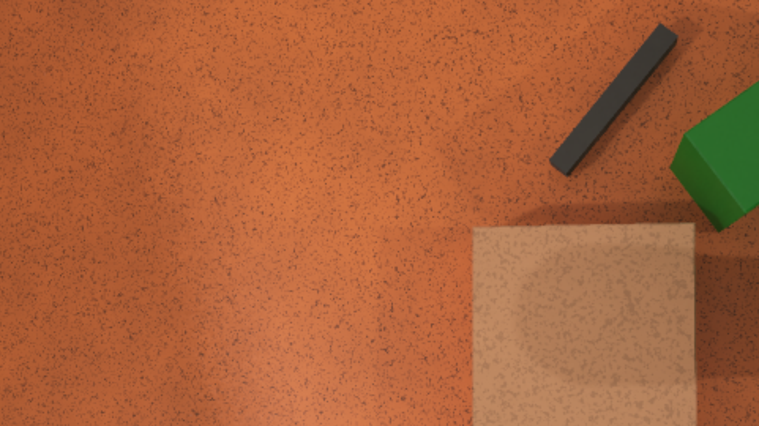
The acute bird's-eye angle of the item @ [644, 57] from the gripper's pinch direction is 50°.
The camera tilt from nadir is 17°.
